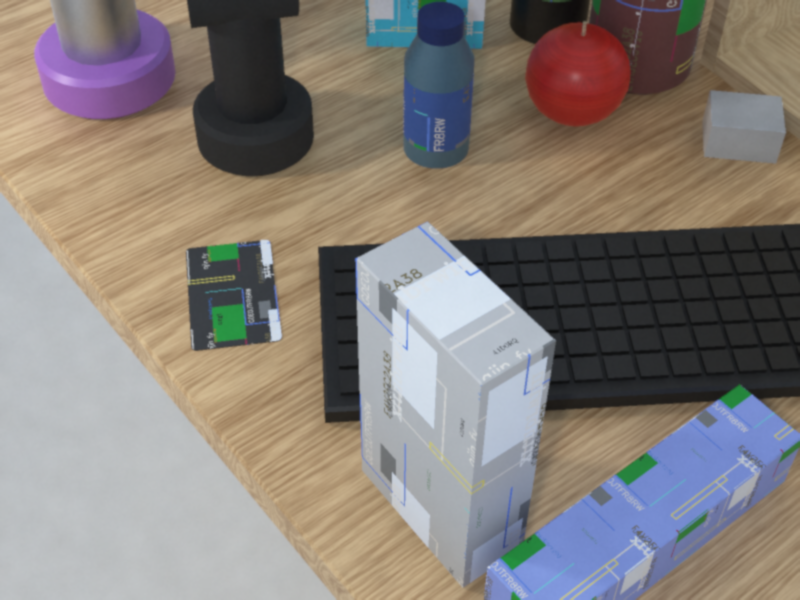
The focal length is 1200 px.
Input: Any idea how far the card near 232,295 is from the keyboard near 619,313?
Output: roughly 0.236 meters
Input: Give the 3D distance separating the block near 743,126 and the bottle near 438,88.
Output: roughly 0.212 meters
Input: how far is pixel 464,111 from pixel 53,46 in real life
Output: roughly 0.301 meters
